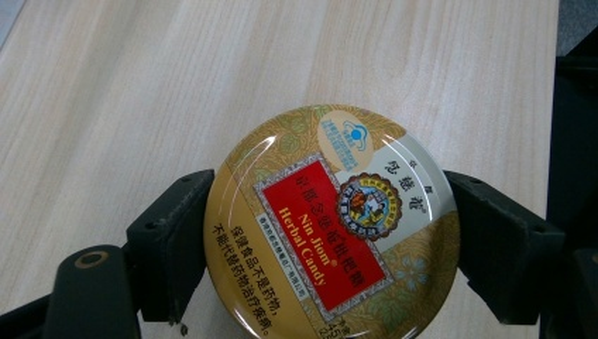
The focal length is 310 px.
depth reading for the spot at <243, 167> ... 7.9 cm
the round candy tin at pixel <332, 228> depth estimate ... 7.6 cm
depth of the spot at <121, 119> ... 12.1 cm
the spot at <380, 239> distance to camera ... 7.6 cm
the spot at <546, 262> camera depth ... 6.4 cm
depth of the spot at <69, 65> ... 12.4 cm
